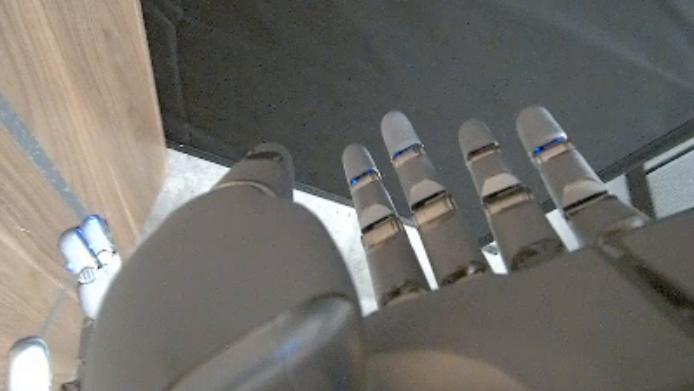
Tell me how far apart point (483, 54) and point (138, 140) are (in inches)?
24.77

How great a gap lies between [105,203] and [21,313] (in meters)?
0.202

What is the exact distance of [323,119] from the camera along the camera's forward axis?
711mm

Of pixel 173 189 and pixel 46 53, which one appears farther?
pixel 173 189

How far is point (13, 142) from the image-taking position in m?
0.420

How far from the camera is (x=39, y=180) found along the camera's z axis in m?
0.483

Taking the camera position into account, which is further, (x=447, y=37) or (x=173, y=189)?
(x=173, y=189)

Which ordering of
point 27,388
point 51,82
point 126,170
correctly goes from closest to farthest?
point 27,388
point 51,82
point 126,170

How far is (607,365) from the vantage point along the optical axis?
0.054 metres

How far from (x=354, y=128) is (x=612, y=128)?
41.2cm

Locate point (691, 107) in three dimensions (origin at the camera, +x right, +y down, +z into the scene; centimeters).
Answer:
(46.6, -11.0, 50.3)

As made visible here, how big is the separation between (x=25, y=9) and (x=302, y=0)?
29.3cm

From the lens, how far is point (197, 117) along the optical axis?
80.2 cm

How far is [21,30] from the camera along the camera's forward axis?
1.264 ft

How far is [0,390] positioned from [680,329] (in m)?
0.739

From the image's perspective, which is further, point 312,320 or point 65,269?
point 65,269

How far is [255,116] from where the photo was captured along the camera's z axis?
2.463 feet

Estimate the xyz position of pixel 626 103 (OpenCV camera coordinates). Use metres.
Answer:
(0.391, -0.118, 0.523)

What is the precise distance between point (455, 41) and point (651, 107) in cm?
28.7

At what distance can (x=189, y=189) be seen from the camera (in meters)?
1.027

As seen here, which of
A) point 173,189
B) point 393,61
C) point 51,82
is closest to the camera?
point 51,82

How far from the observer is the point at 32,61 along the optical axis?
41.1 centimetres

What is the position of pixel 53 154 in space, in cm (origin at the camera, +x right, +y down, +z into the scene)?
(-36.7, -4.8, 49.7)
